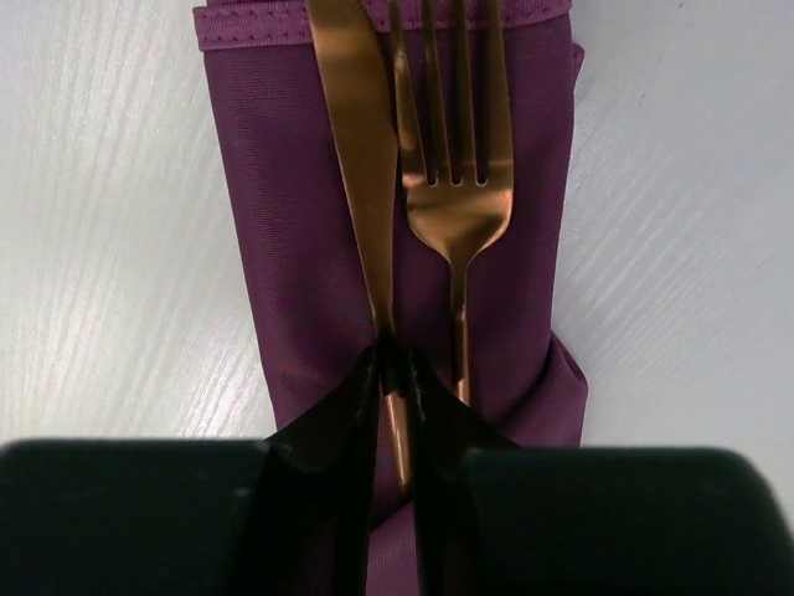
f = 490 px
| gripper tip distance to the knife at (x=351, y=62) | 83 millimetres. |
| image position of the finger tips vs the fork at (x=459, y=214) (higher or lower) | Lower. |
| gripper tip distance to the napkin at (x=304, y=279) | 38 millimetres. |
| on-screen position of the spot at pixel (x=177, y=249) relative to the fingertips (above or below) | Above. |
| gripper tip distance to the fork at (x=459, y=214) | 55 millimetres. |
